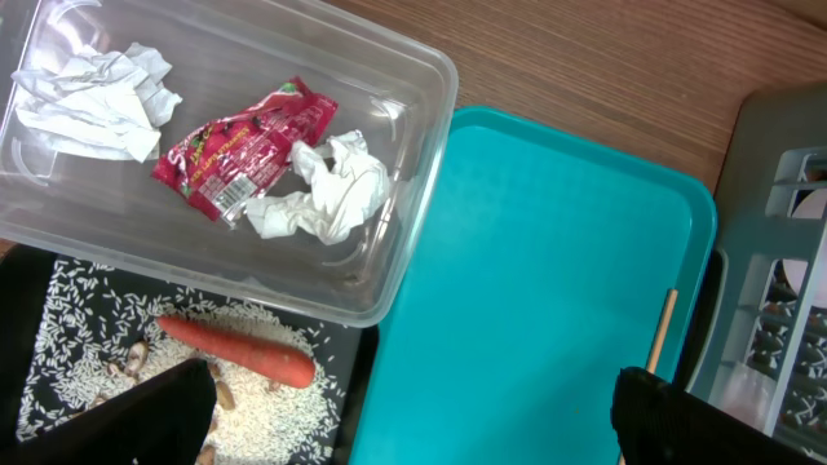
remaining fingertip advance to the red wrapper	24.1 cm
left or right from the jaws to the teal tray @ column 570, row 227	right
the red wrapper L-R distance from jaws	14.7 cm to the left
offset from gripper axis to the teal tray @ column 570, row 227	14.9 cm to the right; 9.9 cm down
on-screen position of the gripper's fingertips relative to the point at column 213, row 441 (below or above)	above
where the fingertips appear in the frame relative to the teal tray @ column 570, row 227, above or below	below
